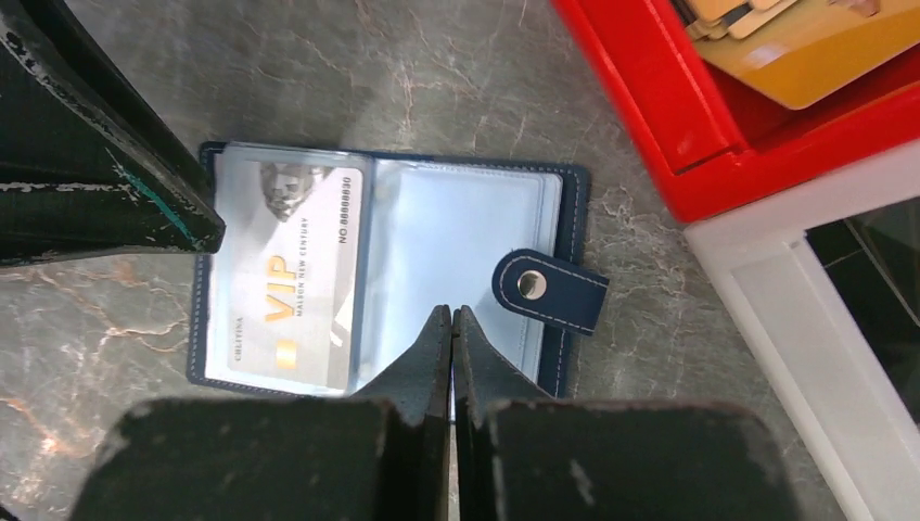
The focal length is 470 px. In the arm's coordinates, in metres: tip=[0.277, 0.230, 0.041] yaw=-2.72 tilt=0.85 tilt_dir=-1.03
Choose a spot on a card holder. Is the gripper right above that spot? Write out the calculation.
Card holder: pixel (455, 211)
Spot straight below the gripper: (464, 301)
Gap right in the image ≈ -0.004 m
Gap up in the image ≈ 0.035 m
Image right, in the arm's axes = (cos(yaw), sin(yaw)) = (cos(-2.72), sin(-2.72)) = (-0.912, -0.409)
Image up, in the arm's axes = (-sin(yaw), cos(yaw)) = (0.409, -0.912)
Move = gap right × image right + gap up × image up = -0.004 × (-0.912, -0.409) + 0.035 × (0.409, -0.912) = (0.018, -0.030) m
Target = tip + move = (0.277, 0.230) + (0.018, -0.030) = (0.295, 0.200) m
Distance to move = √(0.018² + (-0.030)²) = 0.035 m
Lined up (within 0.02 m)? 0.035 ≥ 0.02, so no
